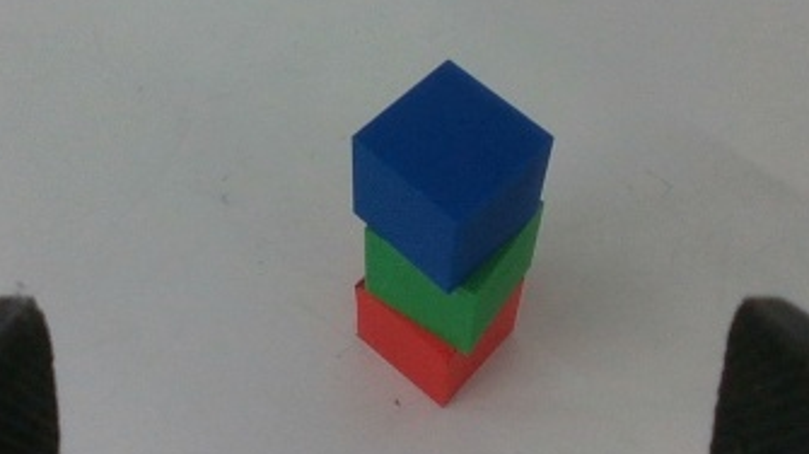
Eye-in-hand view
Jaw opening for the blue cube seen at (x=452, y=153)? Roughly 0.067 metres.
